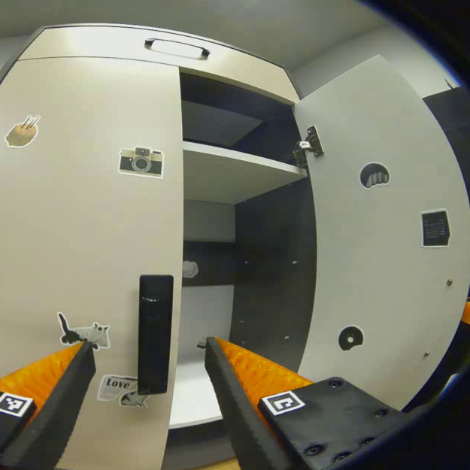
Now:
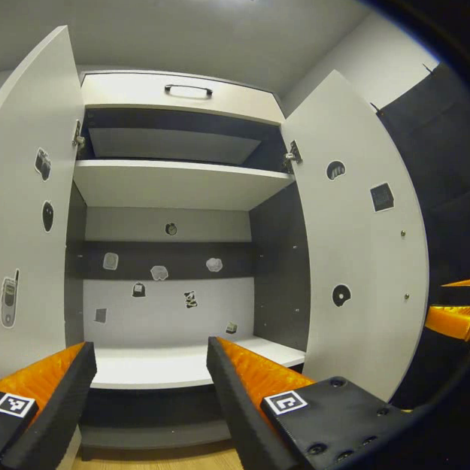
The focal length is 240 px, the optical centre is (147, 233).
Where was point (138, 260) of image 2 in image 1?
hidden
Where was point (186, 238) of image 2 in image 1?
hidden
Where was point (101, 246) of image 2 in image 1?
hidden
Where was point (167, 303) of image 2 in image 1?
hidden
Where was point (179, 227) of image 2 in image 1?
hidden
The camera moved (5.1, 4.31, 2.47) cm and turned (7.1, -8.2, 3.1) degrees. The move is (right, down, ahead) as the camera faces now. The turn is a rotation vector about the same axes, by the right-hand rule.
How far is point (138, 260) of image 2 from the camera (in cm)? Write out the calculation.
Match in image 1: hidden, so can't triangulate
Depth ≈ 41.1 cm
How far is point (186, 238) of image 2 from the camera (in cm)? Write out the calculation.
Match in image 1: hidden, so can't triangulate
Depth ≈ 42.1 cm
